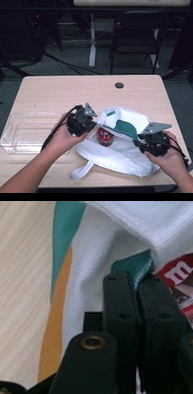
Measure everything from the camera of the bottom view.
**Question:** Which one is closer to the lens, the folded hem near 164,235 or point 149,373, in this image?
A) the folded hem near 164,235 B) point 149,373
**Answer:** B

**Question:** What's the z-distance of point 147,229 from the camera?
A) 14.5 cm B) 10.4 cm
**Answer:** B

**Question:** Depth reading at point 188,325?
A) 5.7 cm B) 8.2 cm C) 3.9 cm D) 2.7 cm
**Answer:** B

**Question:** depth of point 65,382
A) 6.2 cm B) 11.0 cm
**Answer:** A

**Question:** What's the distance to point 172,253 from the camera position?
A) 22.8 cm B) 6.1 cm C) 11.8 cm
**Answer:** C

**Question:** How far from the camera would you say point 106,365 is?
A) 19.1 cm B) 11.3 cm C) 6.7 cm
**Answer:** C

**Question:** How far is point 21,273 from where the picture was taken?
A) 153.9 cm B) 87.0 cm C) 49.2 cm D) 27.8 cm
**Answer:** D

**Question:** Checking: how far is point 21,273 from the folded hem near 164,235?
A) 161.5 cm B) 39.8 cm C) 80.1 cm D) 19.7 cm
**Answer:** D

